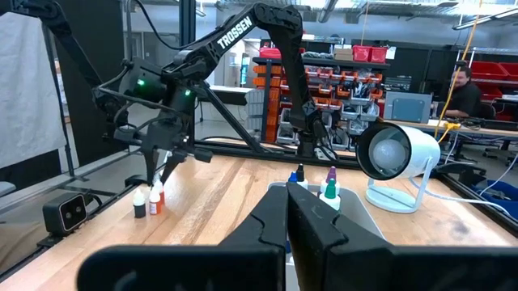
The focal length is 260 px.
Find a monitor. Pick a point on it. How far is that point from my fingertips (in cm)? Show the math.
Where the fingertips would meet: pixel (285, 191), depth: about 10.9 cm
Monitor: pixel (406, 107), depth: about 215.1 cm
Ahead = object depth - fingertip depth = 215.1 - 10.9 = 204.2 cm
Right of the fingertips: about 119.5 cm
Down from the fingertips: about -34.7 cm
Total distance = sqrt(ahead^2 + right^2 + down^2) = sqrt(204.2^2 + 119.5^2 + (-34.7)^2) = 239.1 cm
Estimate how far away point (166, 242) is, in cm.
38.5
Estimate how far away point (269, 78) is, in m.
2.617
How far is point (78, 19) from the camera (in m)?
2.307
